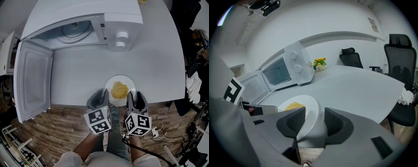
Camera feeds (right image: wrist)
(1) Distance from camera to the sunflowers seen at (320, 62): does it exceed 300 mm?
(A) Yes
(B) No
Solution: A
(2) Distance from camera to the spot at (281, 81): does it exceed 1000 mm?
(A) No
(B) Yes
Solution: A
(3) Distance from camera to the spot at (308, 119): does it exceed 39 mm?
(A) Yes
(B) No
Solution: A
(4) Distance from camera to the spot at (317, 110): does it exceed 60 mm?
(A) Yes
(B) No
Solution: A
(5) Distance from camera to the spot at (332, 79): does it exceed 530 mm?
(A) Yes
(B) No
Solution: B
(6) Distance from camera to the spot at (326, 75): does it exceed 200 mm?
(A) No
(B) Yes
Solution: B
